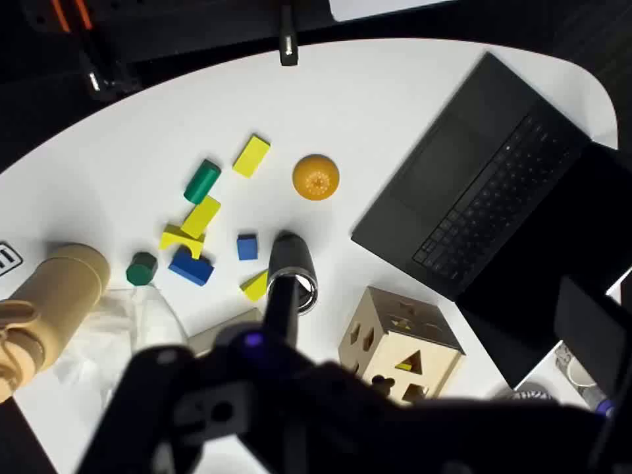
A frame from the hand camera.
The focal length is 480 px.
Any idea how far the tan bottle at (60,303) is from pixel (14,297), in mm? 53 millimeters
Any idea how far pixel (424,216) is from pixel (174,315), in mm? 452 millimeters
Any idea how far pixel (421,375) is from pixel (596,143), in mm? 468 millimeters
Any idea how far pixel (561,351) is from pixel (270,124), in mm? 682 millimeters
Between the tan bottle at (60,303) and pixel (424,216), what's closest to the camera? The tan bottle at (60,303)
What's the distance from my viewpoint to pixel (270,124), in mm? 720 millimeters
